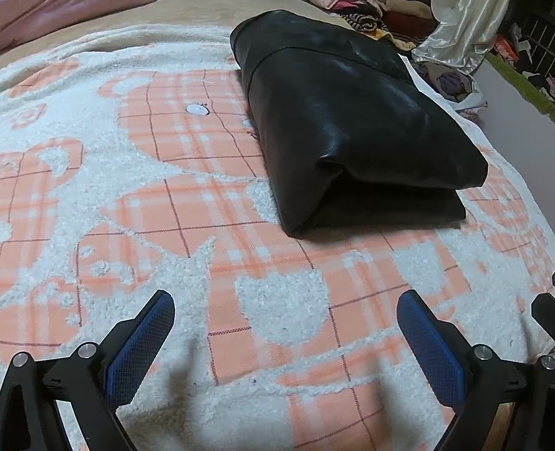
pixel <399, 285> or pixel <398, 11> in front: Pixel <399, 285>
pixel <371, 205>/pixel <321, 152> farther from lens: Pixel <371, 205>
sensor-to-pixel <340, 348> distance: 15.0 centimeters
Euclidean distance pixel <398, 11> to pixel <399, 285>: 177.1 centimeters
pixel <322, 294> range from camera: 16.9 centimeters
